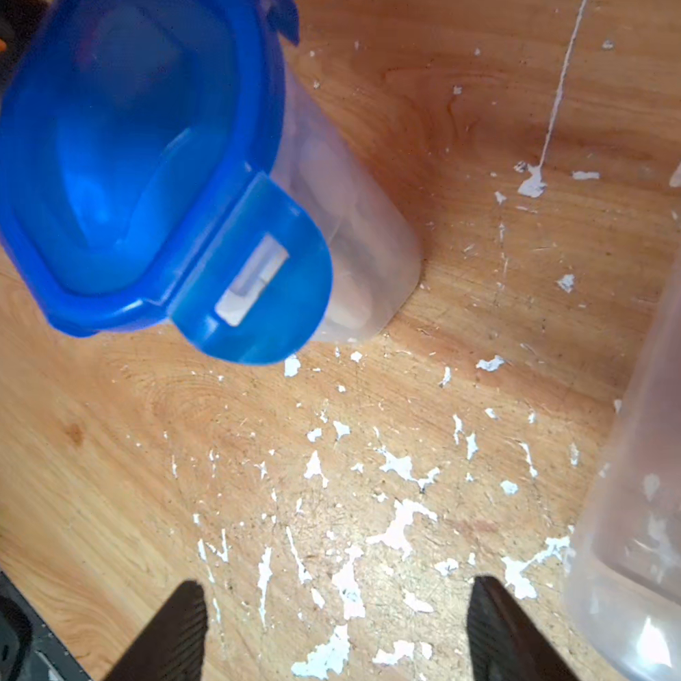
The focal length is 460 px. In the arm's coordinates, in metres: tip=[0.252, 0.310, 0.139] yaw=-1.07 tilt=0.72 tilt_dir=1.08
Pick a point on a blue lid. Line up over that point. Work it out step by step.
Blue lid: at (137, 196)
Going straight down, the gripper lands at: (460, 497)
Offset right in the picture ≈ -0.038 m
Offset up in the picture ≈ 0.079 m
Picture right, in the arm's axes = (cos(yaw), sin(yaw)) = (cos(-1.07), sin(-1.07)) = (0.480, -0.877)
Picture up, in the arm's axes = (-sin(yaw), cos(yaw)) = (0.877, 0.480)
Move = offset right × picture right + offset up × picture up = -0.038 × (0.480, -0.877) + 0.079 × (0.877, 0.480) = (0.051, 0.071) m
Target = tip + move = (0.252, 0.310) + (0.051, 0.071) = (0.303, 0.381) m
Length of the move = √(0.051² + 0.071²) = 0.087 m
Already lined up (within 0.02 m)? 0.087 ≥ 0.02, so no
